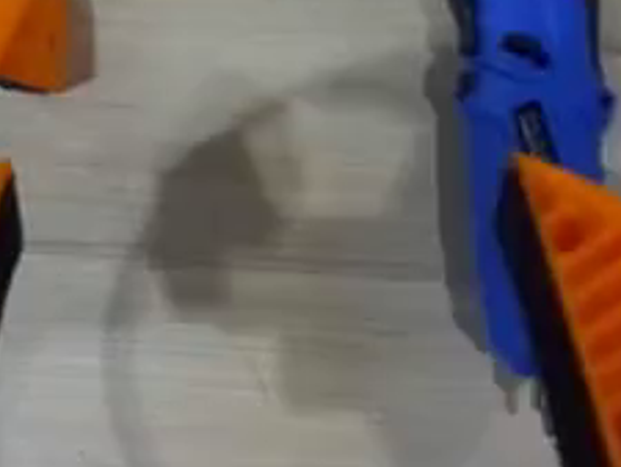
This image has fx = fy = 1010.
What is the depth value of pixel (x=89, y=429) in meters? Roughly is fine. Use a full sentence.
Judging by eye, pixel (x=89, y=429) is 0.40 m from the camera.
Distance between pixel (x=357, y=233) and pixel (x=291, y=62) please
In meters, please. Roughly is fine. Use a full sentence.
distance from pixel (x=357, y=233) to pixel (x=291, y=62) is roughly 0.07 m
I want to know how far pixel (x=357, y=233) is from the camera. In meters, please. Roughly is fine. Use a full sentence.
In camera coordinates, pixel (x=357, y=233) has a depth of 0.40 m.
